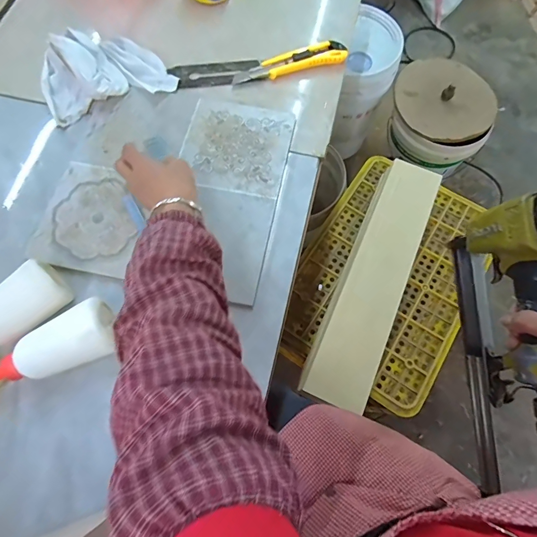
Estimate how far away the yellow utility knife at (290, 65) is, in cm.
53.5
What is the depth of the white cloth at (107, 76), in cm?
50.9
